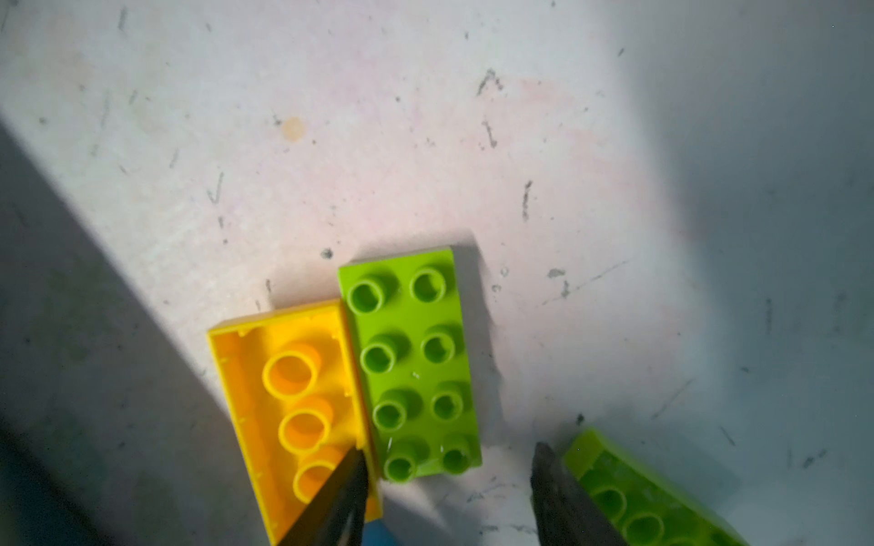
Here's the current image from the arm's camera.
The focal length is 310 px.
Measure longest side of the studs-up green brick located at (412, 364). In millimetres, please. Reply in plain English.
From one end to the other, the studs-up green brick located at (412, 364) is roughly 60 millimetres.
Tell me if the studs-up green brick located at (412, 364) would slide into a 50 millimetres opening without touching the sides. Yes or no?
yes
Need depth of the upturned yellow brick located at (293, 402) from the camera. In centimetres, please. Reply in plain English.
The distance between the lens and the upturned yellow brick located at (293, 402) is 8.4 centimetres.
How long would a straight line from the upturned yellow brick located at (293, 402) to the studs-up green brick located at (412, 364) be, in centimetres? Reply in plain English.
distance from the upturned yellow brick located at (293, 402) to the studs-up green brick located at (412, 364) is roughly 3.4 centimetres
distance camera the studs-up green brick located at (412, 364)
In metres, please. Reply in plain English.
Along the camera's viewing axis, the studs-up green brick located at (412, 364) is 0.084 metres out.
